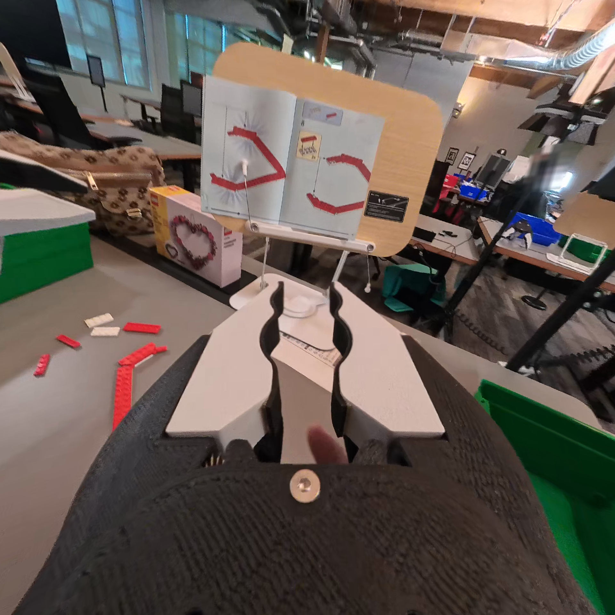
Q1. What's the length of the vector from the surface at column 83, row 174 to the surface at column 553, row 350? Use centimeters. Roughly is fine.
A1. 303

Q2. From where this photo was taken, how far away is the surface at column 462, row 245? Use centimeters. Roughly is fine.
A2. 158

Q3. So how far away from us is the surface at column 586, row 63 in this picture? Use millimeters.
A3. 4282

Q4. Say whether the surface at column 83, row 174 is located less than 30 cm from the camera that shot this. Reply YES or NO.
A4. NO

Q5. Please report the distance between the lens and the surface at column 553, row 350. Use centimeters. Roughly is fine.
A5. 213

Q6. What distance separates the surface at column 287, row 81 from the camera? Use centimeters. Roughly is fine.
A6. 35

